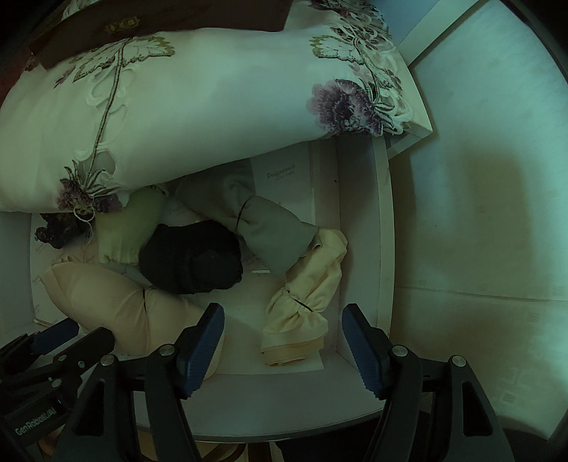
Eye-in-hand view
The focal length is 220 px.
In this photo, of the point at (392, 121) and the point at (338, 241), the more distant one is the point at (338, 241).
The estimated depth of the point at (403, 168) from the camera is 23.3 cm.
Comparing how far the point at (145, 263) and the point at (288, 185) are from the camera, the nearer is the point at (145, 263).
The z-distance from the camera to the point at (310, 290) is 20.4 cm.
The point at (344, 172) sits 22.3 cm from the camera.
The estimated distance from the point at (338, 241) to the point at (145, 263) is 18.6 cm.
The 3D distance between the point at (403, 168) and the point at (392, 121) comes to 12.3 cm.
